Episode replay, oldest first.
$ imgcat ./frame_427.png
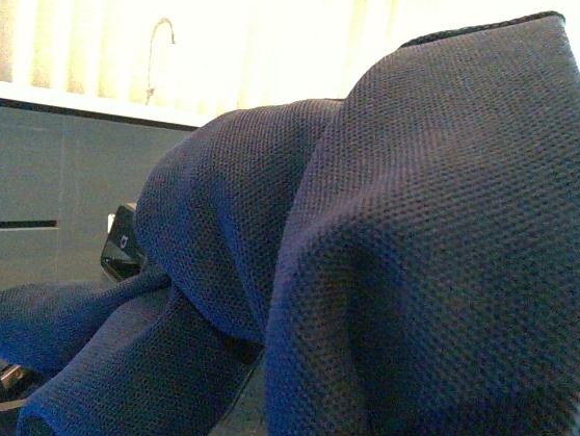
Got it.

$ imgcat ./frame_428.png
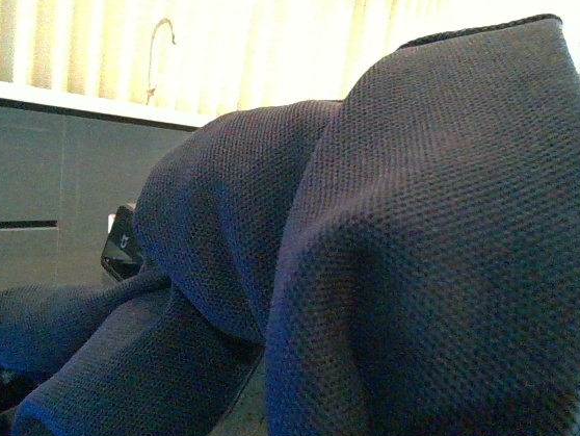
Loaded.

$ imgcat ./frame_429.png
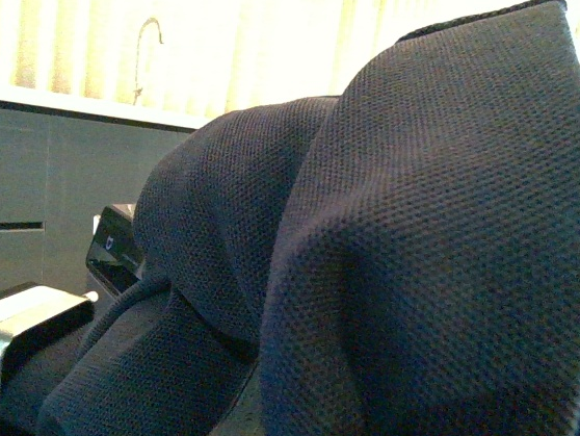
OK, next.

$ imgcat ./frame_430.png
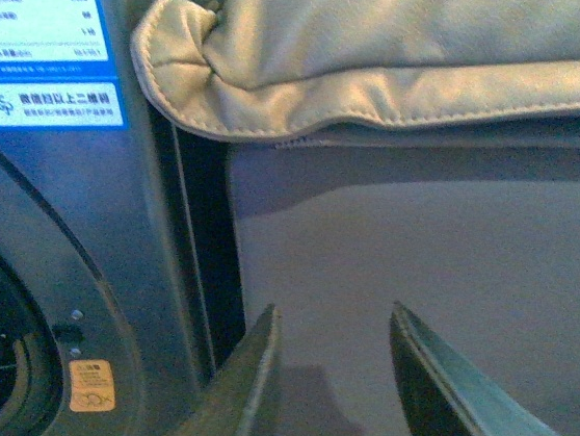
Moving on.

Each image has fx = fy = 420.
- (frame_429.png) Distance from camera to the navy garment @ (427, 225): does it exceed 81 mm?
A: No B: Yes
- A
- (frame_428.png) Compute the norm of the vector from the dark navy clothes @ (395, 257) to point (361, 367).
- 19 mm
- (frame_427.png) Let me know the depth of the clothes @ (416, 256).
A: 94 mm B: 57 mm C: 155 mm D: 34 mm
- B
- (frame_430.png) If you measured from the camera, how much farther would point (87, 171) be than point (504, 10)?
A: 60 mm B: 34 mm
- B
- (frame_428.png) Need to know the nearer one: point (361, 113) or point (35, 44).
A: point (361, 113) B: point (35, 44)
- A
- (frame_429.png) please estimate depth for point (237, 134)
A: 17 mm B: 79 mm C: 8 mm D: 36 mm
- B
